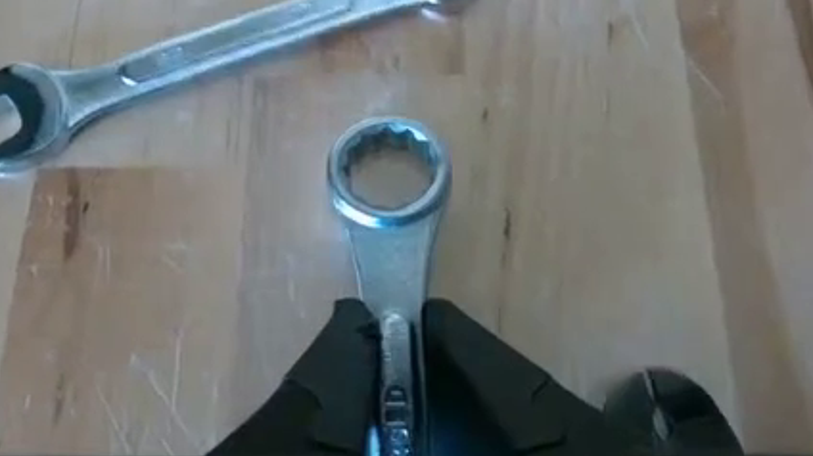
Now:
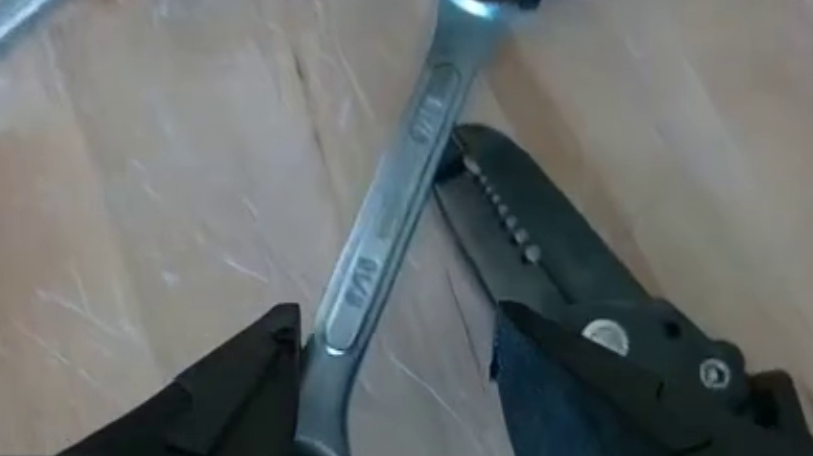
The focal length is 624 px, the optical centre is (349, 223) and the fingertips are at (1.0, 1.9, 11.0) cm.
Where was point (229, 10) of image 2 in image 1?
[453, 131]
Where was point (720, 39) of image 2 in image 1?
out of view
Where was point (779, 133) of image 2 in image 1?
out of view
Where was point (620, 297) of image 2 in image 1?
out of view
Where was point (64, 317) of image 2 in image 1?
[145, 394]
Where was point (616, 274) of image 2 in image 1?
out of view
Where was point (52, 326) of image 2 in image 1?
[130, 399]
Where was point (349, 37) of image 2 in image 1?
[573, 213]
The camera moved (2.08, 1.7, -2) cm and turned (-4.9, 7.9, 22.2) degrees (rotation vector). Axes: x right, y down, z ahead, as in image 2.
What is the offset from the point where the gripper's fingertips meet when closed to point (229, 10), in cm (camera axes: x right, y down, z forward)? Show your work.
Same point in image 1: (453, 131)
Lens distortion: small
Corrected for the turn = (453, 131) rotated by (4.9, -7.9, -22.2) degrees = (316, 61)
Disparity in x = 316 − 229 = 87 px
Pixels from centre = 316 − 349 = -33 px
Depth = (focal length × move right − pixels from centre × move ahead) ÷ disparity = (624 × 2.08 − (-33) × (-2)) ÷ 87 = (1297.92 − 66) ÷ 87 = 1231.92 ÷ 87 = 14.2 cm
Right of the camera = (x − centre x) × depth ÷ focal length = (229 − 349) × 14.2 ÷ 624 = -2.7 cm
Down from the camera = (y − centre y) × depth ÷ focal length = (10 − 223) × 14.2 ÷ 624 = -4.8 cm
From the fingertips = (right, down, depth) − fingertips = (-2.7, -4.8, 14.2) − (1.0, 1.9, 11.0) = (-3.7, -6.7, 3.2) cm
Between the fingers? no
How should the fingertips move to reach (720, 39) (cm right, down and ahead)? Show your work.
Same point in image 1: out of view, so can't triangulate
Estimated depth ≈ 13.7 cm
Right of the camera = (x − centre x) × depth ÷ focal length = (720 − 349) × 13.7 ÷ 624 = 8.1 cm
Down from the camera = (y − centre y) × depth ÷ focal length = (39 − 223) × 13.7 ÷ 624 = -4.0 cm
From the fingertips = (right, down, depth) − fingertips = (8.1, -4.0, 13.7) − (1.0, 1.9, 11.0) = (7.1, -5.9, 2.7) cm
Between the fingers? no
